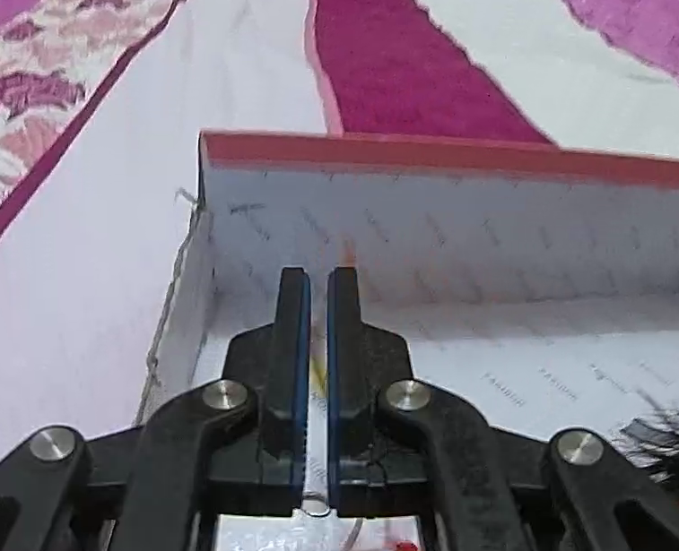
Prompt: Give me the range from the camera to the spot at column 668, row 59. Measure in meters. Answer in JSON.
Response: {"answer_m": 0.658}

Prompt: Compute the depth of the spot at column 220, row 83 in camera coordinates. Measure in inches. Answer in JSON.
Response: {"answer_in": 18.2}

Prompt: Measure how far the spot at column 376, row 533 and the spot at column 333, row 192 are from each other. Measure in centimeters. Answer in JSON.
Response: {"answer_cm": 13.2}

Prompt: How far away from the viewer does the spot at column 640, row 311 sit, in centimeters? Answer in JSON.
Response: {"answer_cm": 26.1}

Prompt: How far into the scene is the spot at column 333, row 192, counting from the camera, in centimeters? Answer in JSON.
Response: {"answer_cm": 22.0}

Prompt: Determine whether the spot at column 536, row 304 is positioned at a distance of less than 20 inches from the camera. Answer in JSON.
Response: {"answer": true}

